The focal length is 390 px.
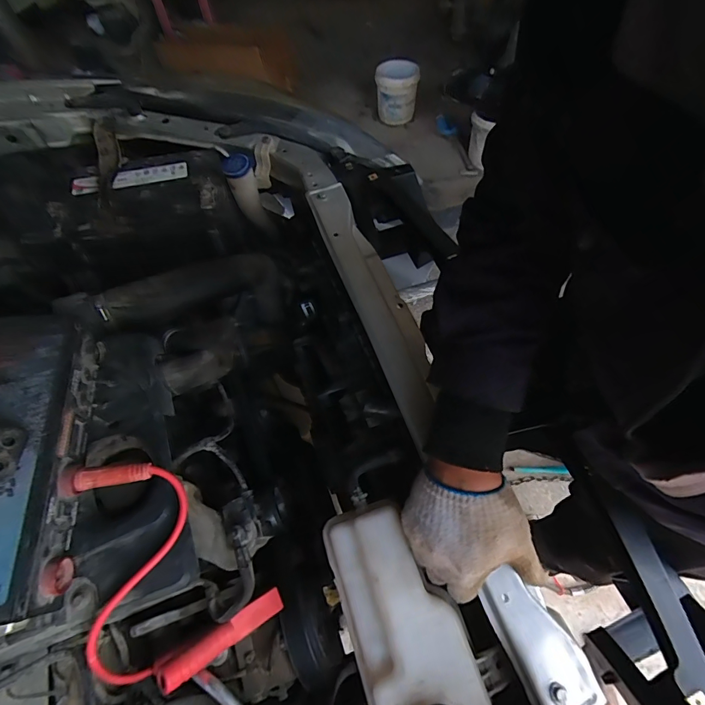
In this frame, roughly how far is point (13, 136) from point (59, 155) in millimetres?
68

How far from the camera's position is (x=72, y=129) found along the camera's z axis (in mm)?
729

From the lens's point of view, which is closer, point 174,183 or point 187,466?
point 187,466

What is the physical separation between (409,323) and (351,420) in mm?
156

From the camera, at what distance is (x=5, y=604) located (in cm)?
31.8

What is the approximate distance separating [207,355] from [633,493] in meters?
0.517

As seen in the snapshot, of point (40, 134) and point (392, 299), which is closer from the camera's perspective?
point (392, 299)

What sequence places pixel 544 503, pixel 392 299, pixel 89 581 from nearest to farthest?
pixel 89 581 → pixel 392 299 → pixel 544 503

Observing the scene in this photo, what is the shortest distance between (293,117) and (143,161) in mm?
284

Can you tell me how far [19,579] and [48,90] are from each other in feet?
2.677

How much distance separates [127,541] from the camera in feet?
1.334

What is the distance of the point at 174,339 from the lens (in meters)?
0.560

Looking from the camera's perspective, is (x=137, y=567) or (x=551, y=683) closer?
(x=551, y=683)

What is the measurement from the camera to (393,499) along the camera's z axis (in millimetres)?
475

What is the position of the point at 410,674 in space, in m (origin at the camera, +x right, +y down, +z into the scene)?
(0.055, 0.305, 0.373)

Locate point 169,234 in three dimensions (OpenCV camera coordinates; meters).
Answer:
(-0.299, -0.193, 0.643)

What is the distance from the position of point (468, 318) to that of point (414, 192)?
1.506 feet

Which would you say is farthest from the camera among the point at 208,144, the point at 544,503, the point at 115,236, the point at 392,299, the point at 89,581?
the point at 544,503

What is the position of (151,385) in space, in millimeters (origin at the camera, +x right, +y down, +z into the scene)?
(-251, 41, 493)

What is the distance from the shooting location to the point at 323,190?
623mm

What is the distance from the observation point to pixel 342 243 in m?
0.589

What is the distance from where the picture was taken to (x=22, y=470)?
1.189 ft

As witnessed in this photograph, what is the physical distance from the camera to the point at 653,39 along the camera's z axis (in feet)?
0.626
